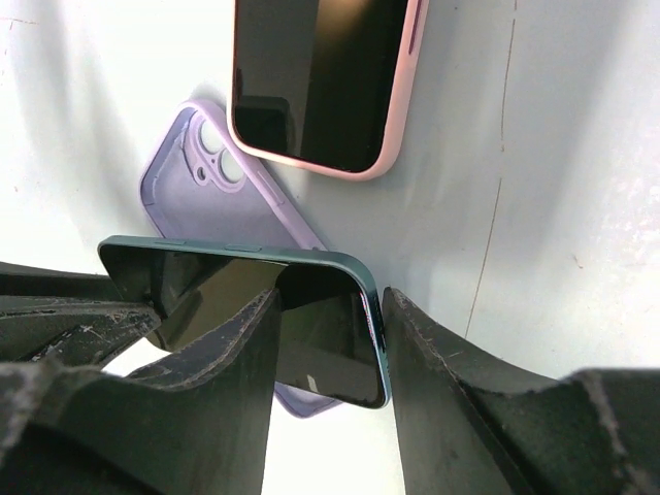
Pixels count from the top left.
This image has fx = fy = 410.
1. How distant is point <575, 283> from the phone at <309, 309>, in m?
0.089 metres.
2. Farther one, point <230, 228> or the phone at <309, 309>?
Point <230, 228>.
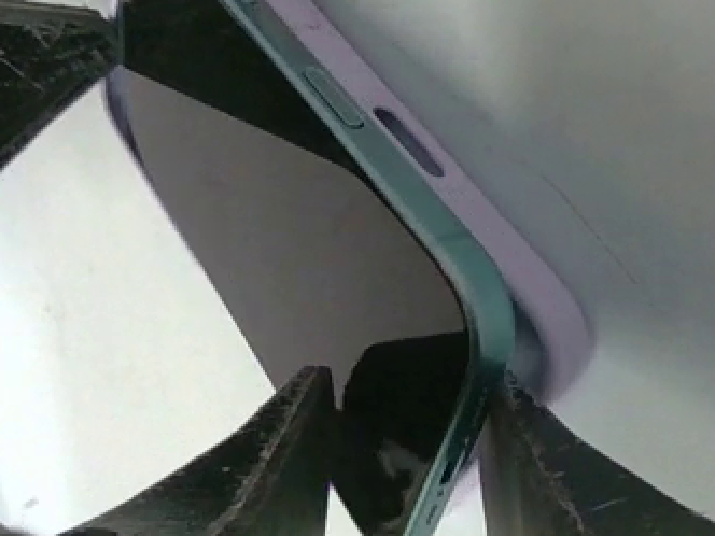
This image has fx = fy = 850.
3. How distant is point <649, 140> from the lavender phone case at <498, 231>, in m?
0.031 metres.
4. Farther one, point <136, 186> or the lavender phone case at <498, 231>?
Point <136, 186>.
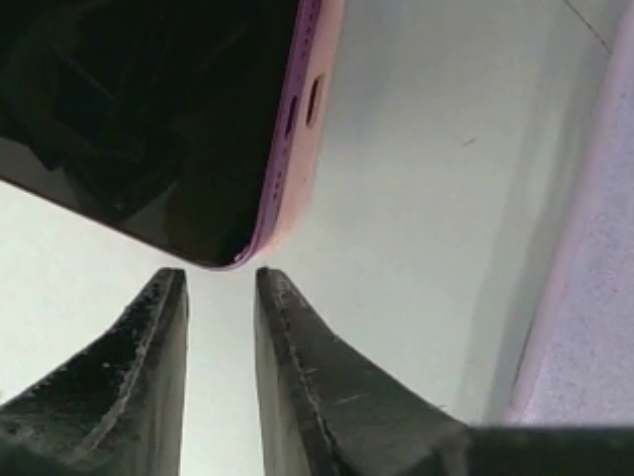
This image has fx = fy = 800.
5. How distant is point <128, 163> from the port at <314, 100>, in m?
0.042 metres.
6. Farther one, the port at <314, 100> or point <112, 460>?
The port at <314, 100>.
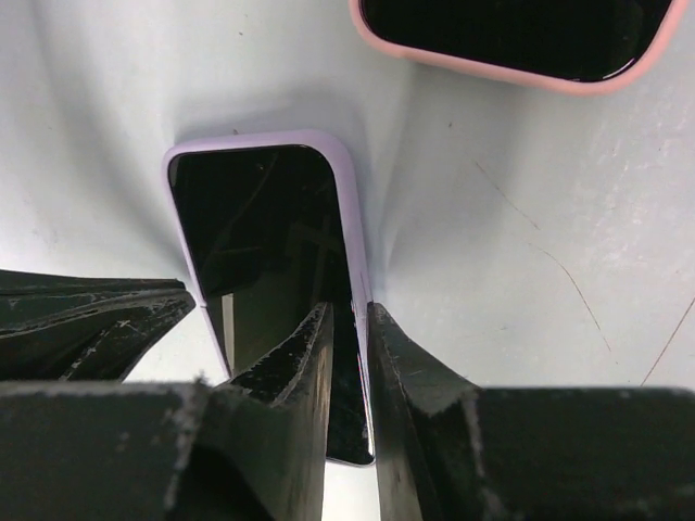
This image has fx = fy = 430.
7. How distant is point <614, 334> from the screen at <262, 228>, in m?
0.128 metres.
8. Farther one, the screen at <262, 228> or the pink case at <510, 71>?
The screen.
